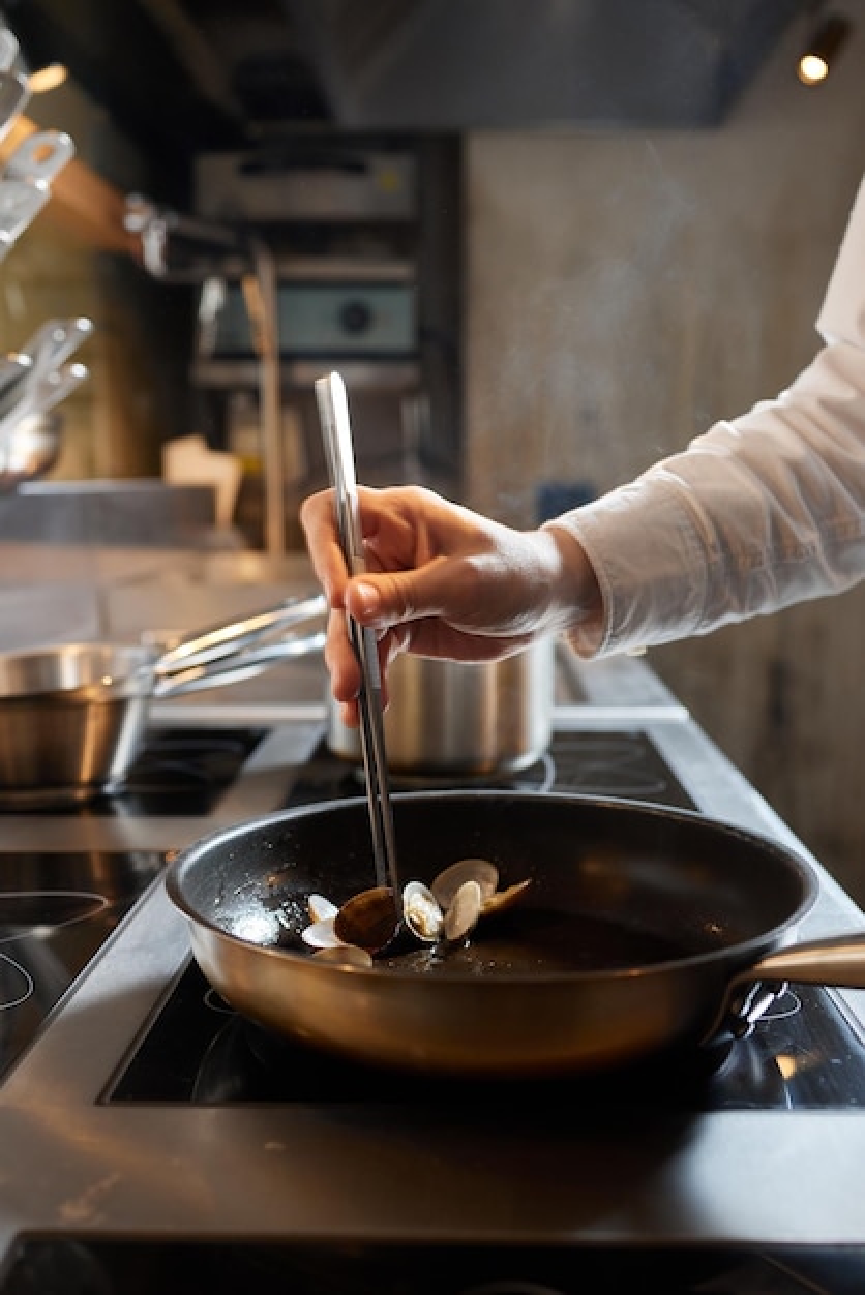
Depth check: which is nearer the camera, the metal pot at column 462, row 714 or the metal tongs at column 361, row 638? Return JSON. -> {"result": "metal tongs"}
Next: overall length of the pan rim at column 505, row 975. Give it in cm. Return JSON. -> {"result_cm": 25.1}
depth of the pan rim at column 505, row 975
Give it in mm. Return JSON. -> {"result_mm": 800}
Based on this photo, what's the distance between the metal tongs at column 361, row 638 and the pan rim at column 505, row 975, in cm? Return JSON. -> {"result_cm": 18.7}
